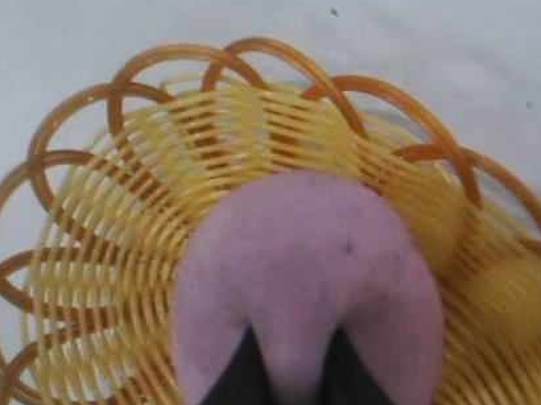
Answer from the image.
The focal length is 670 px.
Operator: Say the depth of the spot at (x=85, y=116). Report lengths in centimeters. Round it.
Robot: About 23 centimeters
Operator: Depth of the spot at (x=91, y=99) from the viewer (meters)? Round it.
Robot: About 0.23 meters
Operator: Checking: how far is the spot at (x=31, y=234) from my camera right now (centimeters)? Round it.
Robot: About 24 centimeters
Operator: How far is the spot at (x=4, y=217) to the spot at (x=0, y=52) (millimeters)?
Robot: About 61 millimeters
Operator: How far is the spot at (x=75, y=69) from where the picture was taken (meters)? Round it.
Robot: About 0.24 meters
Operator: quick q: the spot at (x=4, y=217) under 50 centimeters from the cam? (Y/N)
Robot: Y
